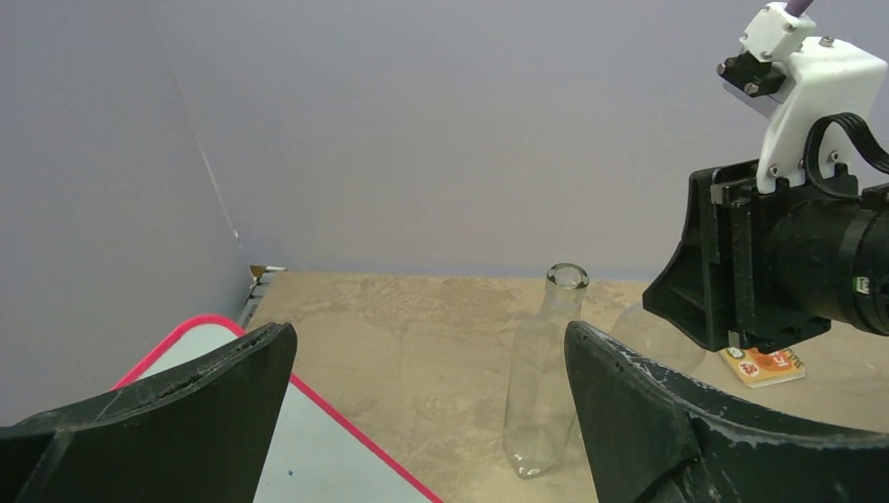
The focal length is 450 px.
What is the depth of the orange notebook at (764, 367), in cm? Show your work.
Physical span ≈ 8.9 cm
Opposite edges: (730, 367), (804, 367)
Apparent span = 804 - 730 = 74 px
Depth = focal length · physical span / apparent span = 450 · 8.9 / 74 = 54.1 cm
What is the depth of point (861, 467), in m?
0.044
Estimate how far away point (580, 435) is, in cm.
49.7
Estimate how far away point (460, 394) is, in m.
0.541
